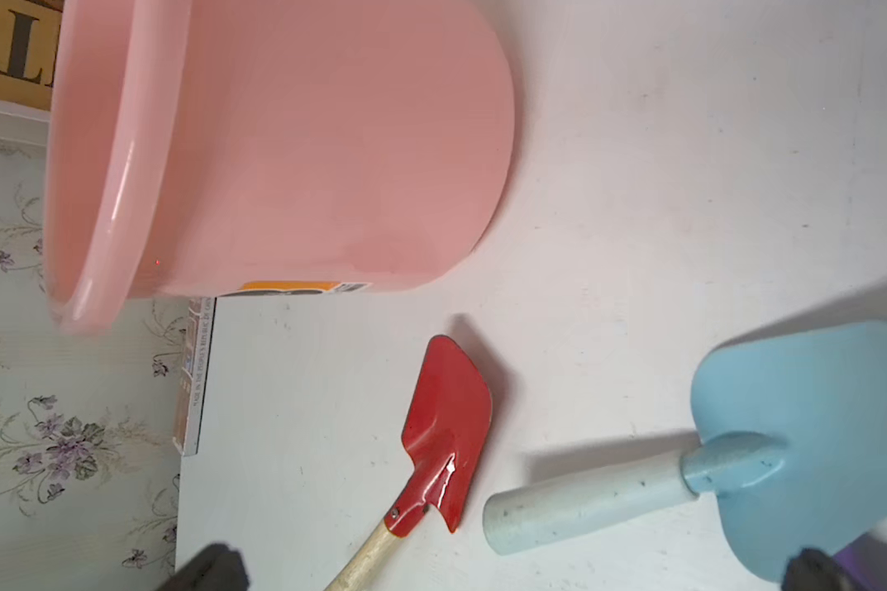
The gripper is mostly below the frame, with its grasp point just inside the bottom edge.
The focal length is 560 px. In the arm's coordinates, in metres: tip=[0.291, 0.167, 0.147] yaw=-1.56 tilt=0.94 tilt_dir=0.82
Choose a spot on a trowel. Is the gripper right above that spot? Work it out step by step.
Trowel: pixel (834, 412)
Where the gripper would land: (789, 457)
Gap right in the picture ≈ 0.017 m
Gap up in the picture ≈ 0.016 m
Picture right, in the arm's axes = (cos(yaw), sin(yaw)) = (cos(-1.56), sin(-1.56)) = (0.011, -1.000)
Picture up, in the arm's axes = (-sin(yaw), cos(yaw)) = (1.000, 0.011)
Move = gap right × picture right + gap up × picture up = 0.017 × (0.011, -1.000) + 0.016 × (1.000, 0.011) = (0.016, -0.017) m
Target = tip + move = (0.291, 0.167) + (0.016, -0.017) = (0.307, 0.150) m
Distance to move = √(0.016² + (-0.017)²) = 0.023 m
Lined up (within 0.02 m)? 0.023 ≥ 0.02, so no
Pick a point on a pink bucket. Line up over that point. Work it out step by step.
Pink bucket: pixel (283, 123)
Where the gripper would land: (789, 457)
Gap right in the picture ≈ -0.124 m
Gap up in the picture ≈ 0.109 m
Picture right, in the arm's axes = (cos(yaw), sin(yaw)) = (cos(-1.56), sin(-1.56)) = (0.011, -1.000)
Picture up, in the arm's axes = (-sin(yaw), cos(yaw)) = (1.000, 0.011)
Move = gap right × picture right + gap up × picture up = -0.124 × (0.011, -1.000) + 0.109 × (1.000, 0.011) = (0.108, 0.125) m
Target = tip + move = (0.291, 0.167) + (0.108, 0.125) = (0.399, 0.292) m
Distance to move = √(0.108² + 0.125²) = 0.165 m
Lined up before moving (within 0.02 m)? 0.165 ≥ 0.02, so no
